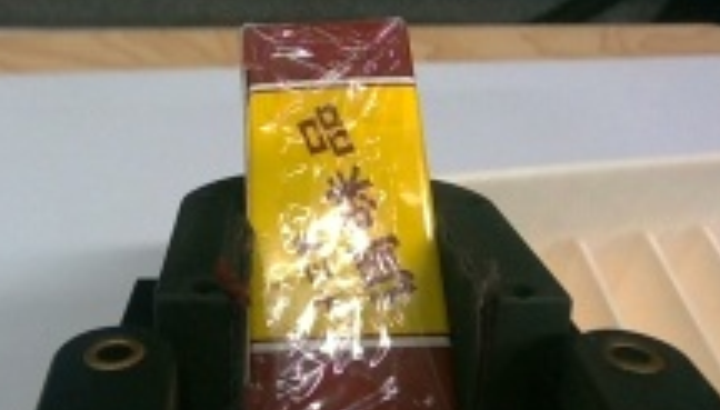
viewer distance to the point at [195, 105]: 0.344 m.
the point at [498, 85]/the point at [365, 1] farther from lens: The point at [365, 1].
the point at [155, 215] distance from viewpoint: 0.302 m.
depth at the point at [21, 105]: 0.319 m.
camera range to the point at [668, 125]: 0.412 m.
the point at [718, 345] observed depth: 0.262 m.
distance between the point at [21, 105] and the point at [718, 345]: 0.298 m.
